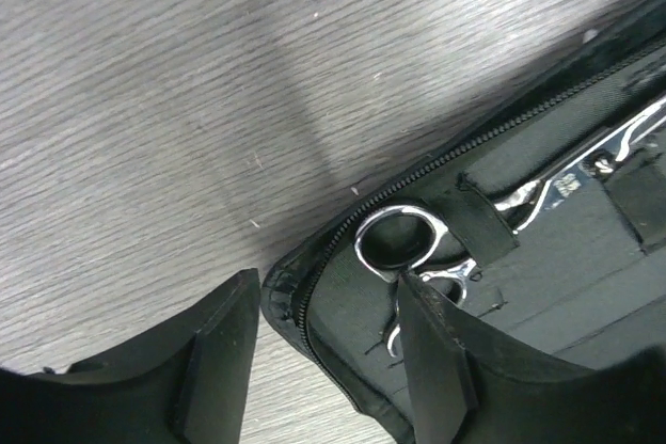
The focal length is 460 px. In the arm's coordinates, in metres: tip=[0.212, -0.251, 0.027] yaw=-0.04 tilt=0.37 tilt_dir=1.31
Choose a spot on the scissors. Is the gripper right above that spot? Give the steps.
Scissors: pixel (588, 163)
Going straight down, the gripper lands at: (323, 262)
Offset right in the image ≈ 0.084 m
Offset up in the image ≈ 0.034 m
Image right, in the arm's axes = (cos(yaw), sin(yaw)) = (cos(-0.04), sin(-0.04)) = (0.999, -0.040)
Image up, in the arm's axes = (-sin(yaw), cos(yaw)) = (0.040, 0.999)
Move = offset right · image right + offset up · image up = 0.084 · (0.999, -0.040) + 0.034 · (0.040, 0.999) = (0.085, 0.031) m
Goal = tip + move = (0.212, -0.251) + (0.085, 0.031) = (0.297, -0.220) m
Length of the move = √(0.085² + 0.031²) = 0.090 m
Lined up (within 0.02 m)? 0.090 ≥ 0.02, so no
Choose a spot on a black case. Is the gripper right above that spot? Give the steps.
Black case: pixel (619, 280)
Going straight down, the gripper lands at: (323, 262)
Offset right in the image ≈ 0.111 m
Offset up in the image ≈ -0.014 m
Image right, in the arm's axes = (cos(yaw), sin(yaw)) = (cos(-0.04), sin(-0.04)) = (0.999, -0.040)
Image up, in the arm's axes = (-sin(yaw), cos(yaw)) = (0.040, 0.999)
Move = offset right · image right + offset up · image up = 0.111 · (0.999, -0.040) + (-0.014) · (0.040, 0.999) = (0.110, -0.018) m
Goal = tip + move = (0.212, -0.251) + (0.110, -0.018) = (0.322, -0.269) m
Length of the move = √(0.110² + (-0.018)²) = 0.111 m
Lined up (within 0.02 m)? 0.111 ≥ 0.02, so no
